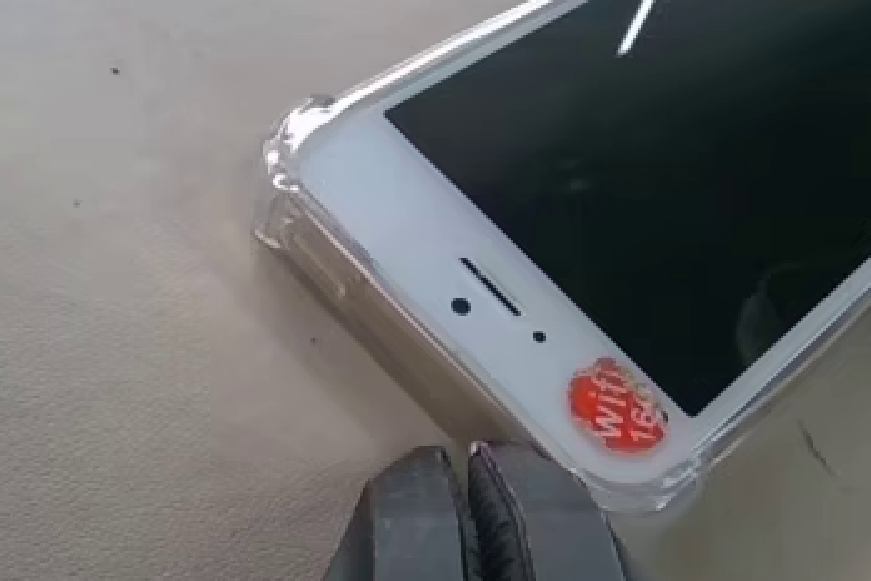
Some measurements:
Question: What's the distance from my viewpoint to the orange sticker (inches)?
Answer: 4.2 inches

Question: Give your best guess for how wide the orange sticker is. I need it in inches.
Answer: 0.4 inches

